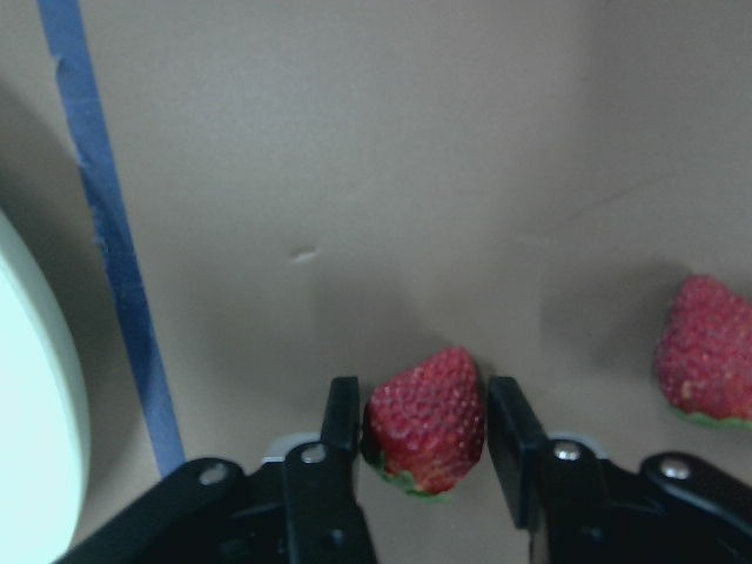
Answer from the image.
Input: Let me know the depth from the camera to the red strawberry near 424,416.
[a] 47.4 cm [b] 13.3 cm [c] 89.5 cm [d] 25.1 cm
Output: [b] 13.3 cm
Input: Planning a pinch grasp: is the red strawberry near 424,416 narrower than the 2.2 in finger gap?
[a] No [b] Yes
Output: [b] Yes
